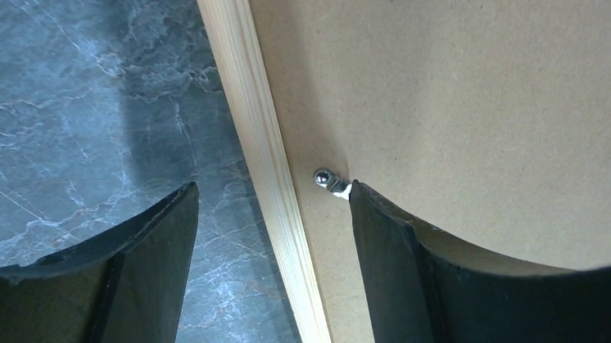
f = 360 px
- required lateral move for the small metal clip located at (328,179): Right
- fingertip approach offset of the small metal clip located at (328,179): 13 mm
